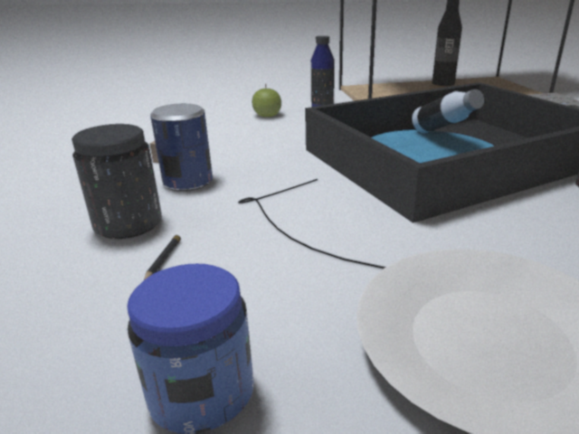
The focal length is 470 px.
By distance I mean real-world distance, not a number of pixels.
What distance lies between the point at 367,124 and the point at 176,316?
0.628m

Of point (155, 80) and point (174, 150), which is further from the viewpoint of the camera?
point (155, 80)

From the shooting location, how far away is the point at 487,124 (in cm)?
92.0

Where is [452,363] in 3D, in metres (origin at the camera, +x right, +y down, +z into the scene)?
(0.132, 0.119, 0.372)

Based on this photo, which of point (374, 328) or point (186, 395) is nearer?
point (186, 395)

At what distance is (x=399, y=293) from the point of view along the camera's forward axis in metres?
0.442

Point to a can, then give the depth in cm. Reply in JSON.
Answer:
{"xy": [182, 146], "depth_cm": 65.4}

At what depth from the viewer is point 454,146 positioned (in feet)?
2.604

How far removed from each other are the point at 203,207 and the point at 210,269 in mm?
310

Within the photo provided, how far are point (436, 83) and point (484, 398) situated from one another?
1.001 m

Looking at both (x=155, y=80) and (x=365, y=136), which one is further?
(x=155, y=80)

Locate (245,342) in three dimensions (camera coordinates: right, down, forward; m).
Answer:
(-0.030, 0.087, 0.328)

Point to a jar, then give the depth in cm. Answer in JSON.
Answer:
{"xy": [191, 346], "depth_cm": 29.7}

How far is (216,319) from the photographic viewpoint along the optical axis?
0.297 metres

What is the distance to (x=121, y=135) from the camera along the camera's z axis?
542 millimetres

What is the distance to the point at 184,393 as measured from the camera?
1.015 ft

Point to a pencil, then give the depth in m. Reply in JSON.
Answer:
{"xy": [163, 256], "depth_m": 0.524}

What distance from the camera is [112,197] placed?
1.783 feet

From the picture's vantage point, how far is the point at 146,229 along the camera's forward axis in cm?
57.8

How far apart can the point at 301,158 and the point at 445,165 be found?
28.4 centimetres
